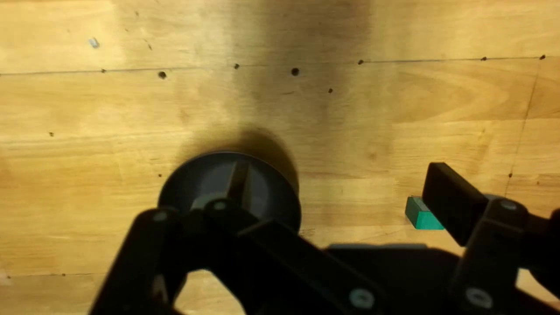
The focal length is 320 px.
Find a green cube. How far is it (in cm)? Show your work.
Position in the image: (422, 219)
Endpoints: (407, 199), (431, 229)
Size in the image = √((431 - 407)² + (229 - 199)²) = 38 px
Actual size ≈ 5.1 cm
Distance from the camera = focal length × actual size / size in the image = 320 × 5.1 / 38 = 42.9 cm
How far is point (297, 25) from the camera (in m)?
0.380
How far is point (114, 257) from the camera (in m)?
0.490
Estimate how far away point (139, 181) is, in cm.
44.8
